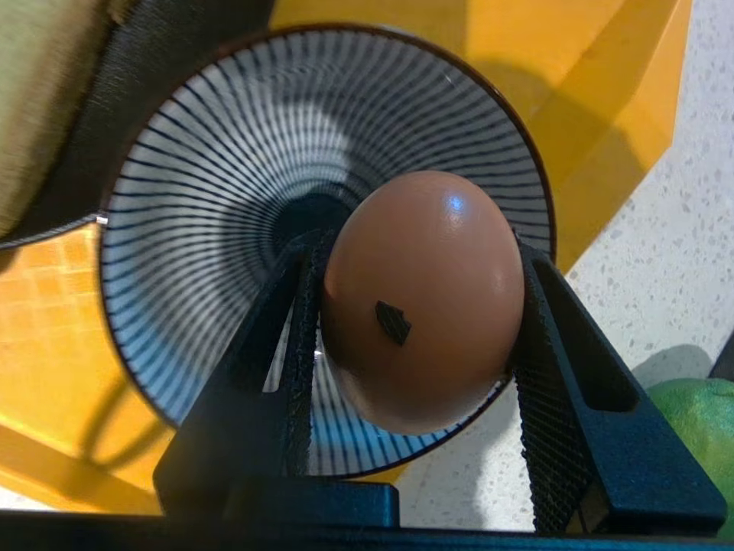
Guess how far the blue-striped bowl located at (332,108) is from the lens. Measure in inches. Around 5.4 in.
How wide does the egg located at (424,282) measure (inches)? Around 1.5 in.
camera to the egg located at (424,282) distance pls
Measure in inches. Around 3.5 in.
